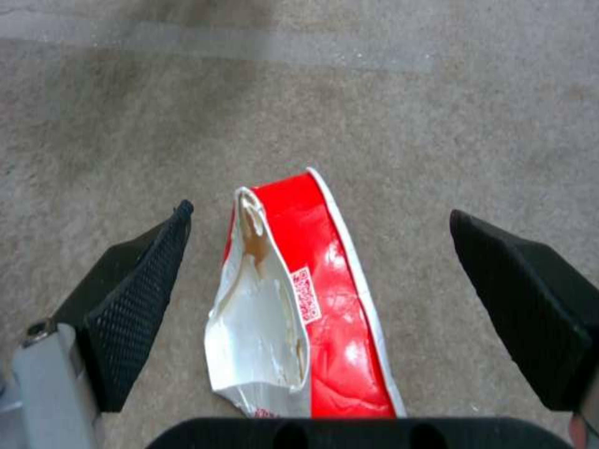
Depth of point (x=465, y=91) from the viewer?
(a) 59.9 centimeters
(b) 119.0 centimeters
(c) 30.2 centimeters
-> c
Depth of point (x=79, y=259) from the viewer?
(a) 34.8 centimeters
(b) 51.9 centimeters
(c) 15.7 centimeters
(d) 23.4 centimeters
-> d
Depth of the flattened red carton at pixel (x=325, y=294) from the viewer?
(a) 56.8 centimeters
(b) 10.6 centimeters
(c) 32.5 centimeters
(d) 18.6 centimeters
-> d
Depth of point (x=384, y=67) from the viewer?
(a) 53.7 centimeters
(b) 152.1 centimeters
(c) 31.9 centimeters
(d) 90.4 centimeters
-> c
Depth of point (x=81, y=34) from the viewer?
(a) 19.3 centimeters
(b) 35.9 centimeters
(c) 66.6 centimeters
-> b
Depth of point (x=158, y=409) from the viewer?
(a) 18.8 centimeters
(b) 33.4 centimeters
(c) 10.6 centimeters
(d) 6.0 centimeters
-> a
